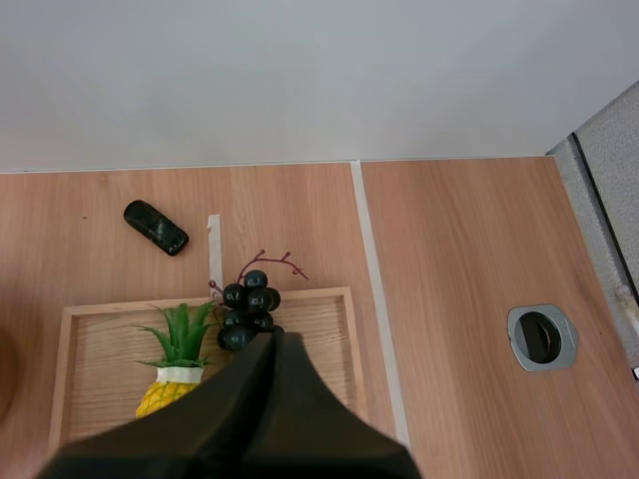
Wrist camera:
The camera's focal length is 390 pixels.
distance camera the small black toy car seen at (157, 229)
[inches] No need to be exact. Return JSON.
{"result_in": 15}

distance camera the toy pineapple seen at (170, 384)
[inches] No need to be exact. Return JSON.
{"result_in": 12}

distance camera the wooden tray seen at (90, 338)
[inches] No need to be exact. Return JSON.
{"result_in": 14}

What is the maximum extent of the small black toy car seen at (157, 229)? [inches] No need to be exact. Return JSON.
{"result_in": 3}

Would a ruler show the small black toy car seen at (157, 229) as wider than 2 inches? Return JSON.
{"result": false}

